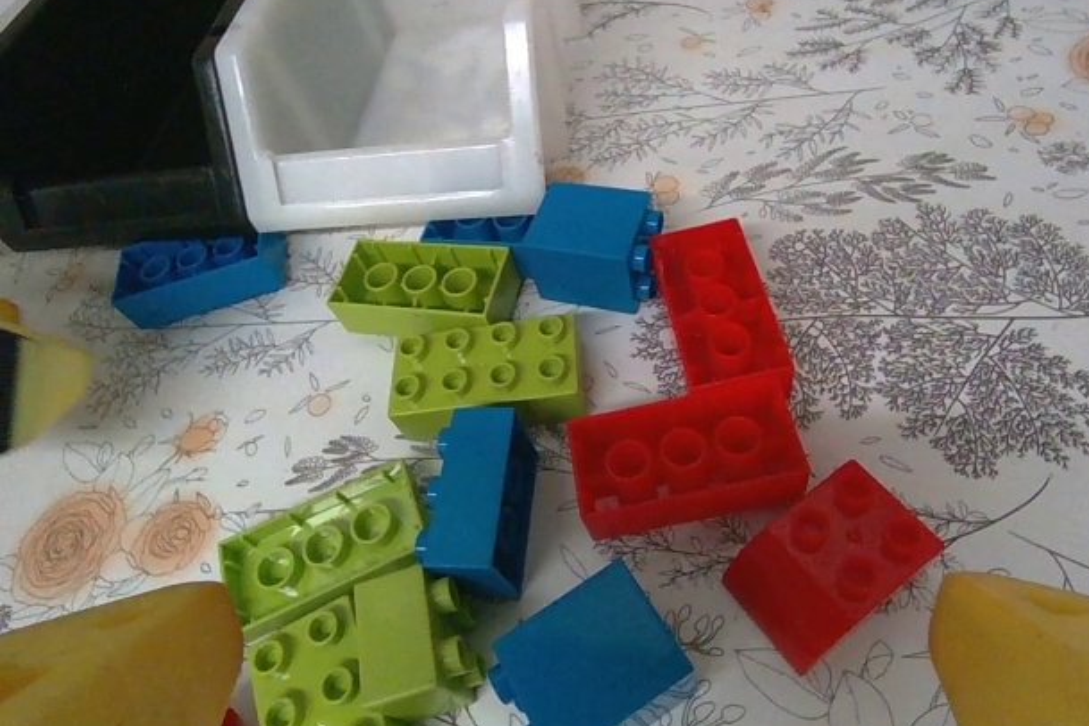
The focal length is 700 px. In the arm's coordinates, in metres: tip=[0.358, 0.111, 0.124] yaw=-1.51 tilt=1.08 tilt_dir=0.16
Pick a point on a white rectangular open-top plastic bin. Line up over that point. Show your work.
White rectangular open-top plastic bin: at (390, 63)
Spot straight below the gripper: (652, 711)
Offset right in the picture: about -0.111 m
Offset up in the picture: about 0.305 m
Picture right, in the arm's axes = (cos(yaw), sin(yaw)) = (cos(-1.51), sin(-1.51)) = (0.061, -0.998)
Picture up, in the arm's axes = (-sin(yaw), cos(yaw)) = (0.998, 0.061)
Move = offset right * picture right + offset up * picture up = -0.111 * (0.061, -0.998) + 0.305 * (0.998, 0.061) = (0.298, 0.129) m
New position = tip + move = (0.358, 0.111) + (0.298, 0.129) = (0.656, 0.240) m
Distance to move = sqrt(0.298^2 + 0.129^2) = 0.325 m
Already lined up (within 0.02 m)? 0.325 >= 0.02, so no
